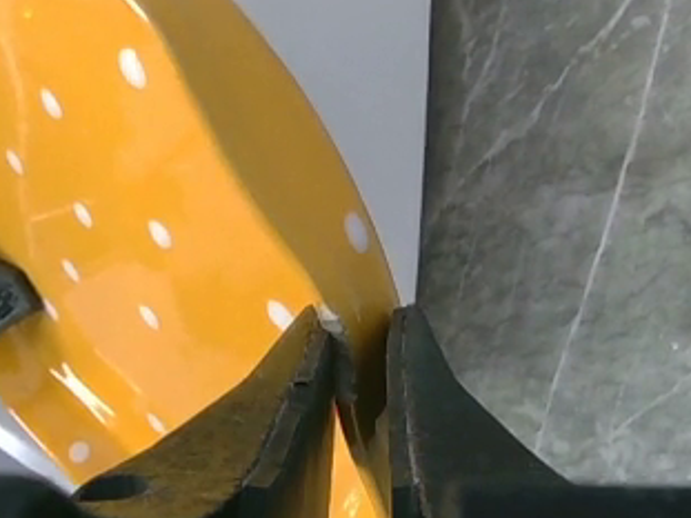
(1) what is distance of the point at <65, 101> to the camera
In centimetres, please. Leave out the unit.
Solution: 20.4
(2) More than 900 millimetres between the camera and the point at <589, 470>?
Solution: No
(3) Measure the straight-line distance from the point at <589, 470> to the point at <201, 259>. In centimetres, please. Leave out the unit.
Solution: 24.4
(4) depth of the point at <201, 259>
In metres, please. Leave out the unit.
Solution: 0.189
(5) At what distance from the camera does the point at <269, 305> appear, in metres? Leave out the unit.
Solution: 0.176
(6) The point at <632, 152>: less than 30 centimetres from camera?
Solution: No
